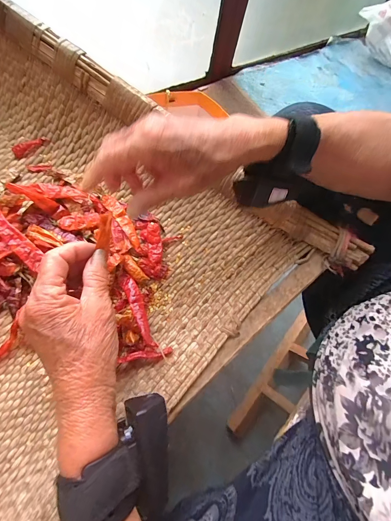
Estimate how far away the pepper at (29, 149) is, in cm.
40.5
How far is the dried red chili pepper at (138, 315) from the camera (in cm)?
29.9
